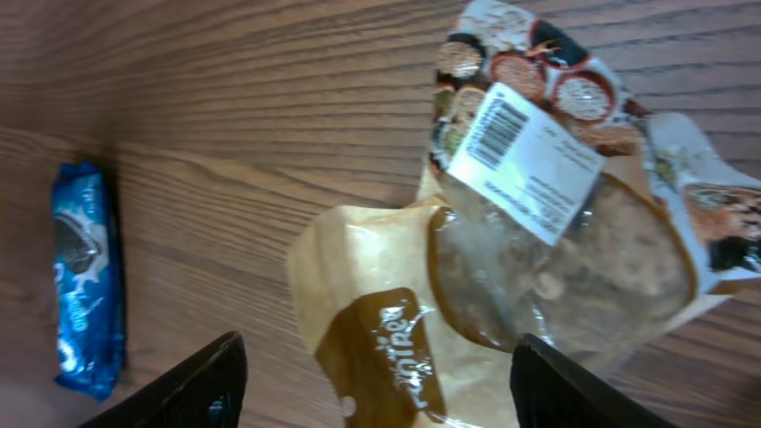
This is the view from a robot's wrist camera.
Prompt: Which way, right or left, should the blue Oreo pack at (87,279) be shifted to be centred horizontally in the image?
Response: Right.

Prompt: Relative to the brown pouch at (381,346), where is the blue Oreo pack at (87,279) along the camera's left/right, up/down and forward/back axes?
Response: 22.5 cm left; 1.0 cm up; 11.6 cm forward.

